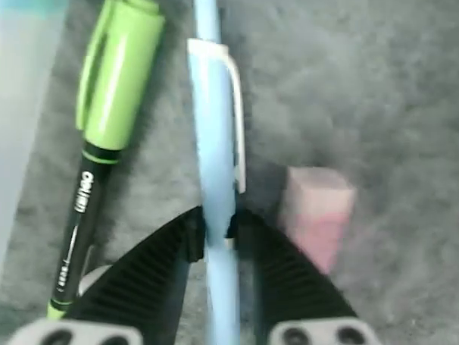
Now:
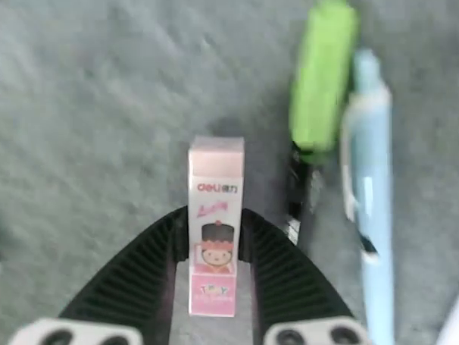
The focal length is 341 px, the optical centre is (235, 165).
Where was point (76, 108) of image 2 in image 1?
hidden
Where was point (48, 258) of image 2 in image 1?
out of view
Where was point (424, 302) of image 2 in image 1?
out of view
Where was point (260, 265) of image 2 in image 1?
on the gripper
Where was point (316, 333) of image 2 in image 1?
on the gripper
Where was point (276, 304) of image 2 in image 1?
on the gripper
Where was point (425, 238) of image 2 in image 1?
out of view
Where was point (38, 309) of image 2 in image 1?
out of view
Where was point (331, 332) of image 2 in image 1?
on the gripper
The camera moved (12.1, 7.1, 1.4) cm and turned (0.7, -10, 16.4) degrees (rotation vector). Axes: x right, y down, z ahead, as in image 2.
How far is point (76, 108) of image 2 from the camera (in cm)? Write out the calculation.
In image 1: hidden, so can't triangulate
Depth: about 12.0 cm
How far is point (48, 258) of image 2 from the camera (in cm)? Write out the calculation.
In image 1: out of view, so can't triangulate
Depth: about 15.1 cm
